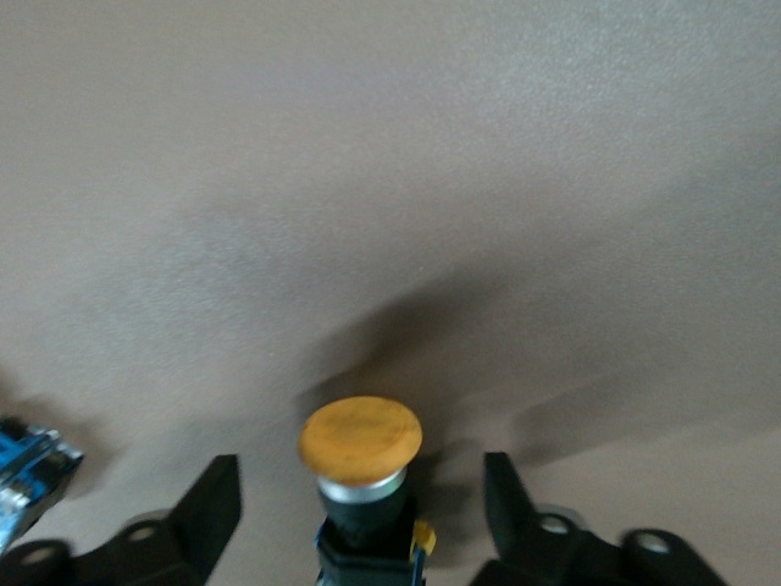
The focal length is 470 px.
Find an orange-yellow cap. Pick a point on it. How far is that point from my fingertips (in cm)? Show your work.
Where the fingertips would meet: at (362, 467), depth ≈ 16.4 cm
Orange-yellow cap: at (356, 440), depth ≈ 14.3 cm
Forward = object depth - fingertip depth = 14.3 - 16.4 = -2.1 cm
Right of the fingertips ≈ 0.0 cm
Down from the fingertips ≈ -1.6 cm
Distance = √(forward² + right² + down²) = √((-2.1)² + 0.0² + (-1.6)²) = 2.6 cm
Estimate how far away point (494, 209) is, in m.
0.14
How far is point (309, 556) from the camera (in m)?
0.19
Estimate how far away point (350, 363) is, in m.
0.16
